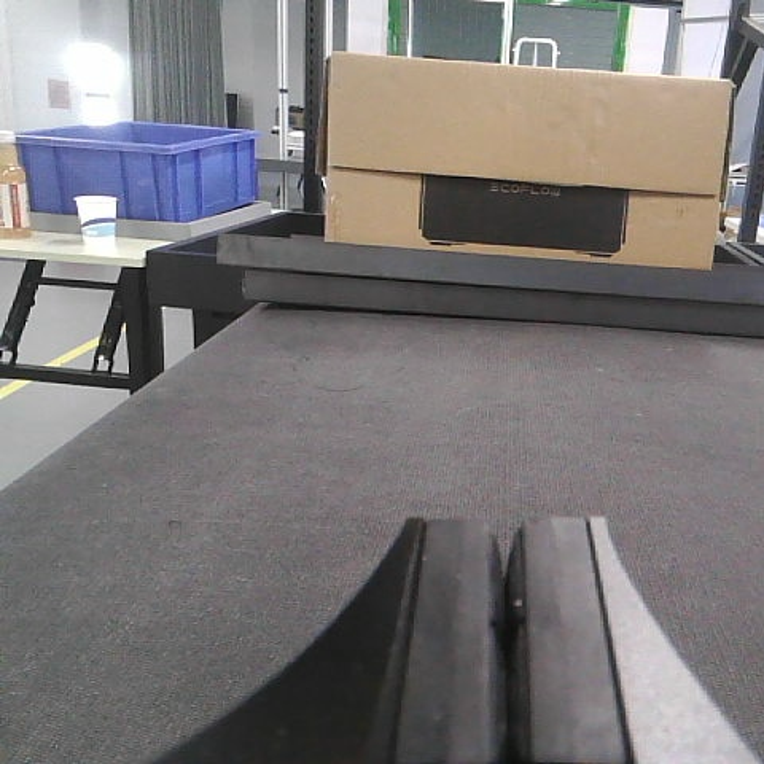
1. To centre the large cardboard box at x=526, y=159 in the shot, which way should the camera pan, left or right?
right
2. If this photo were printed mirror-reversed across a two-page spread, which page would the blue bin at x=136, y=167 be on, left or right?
right
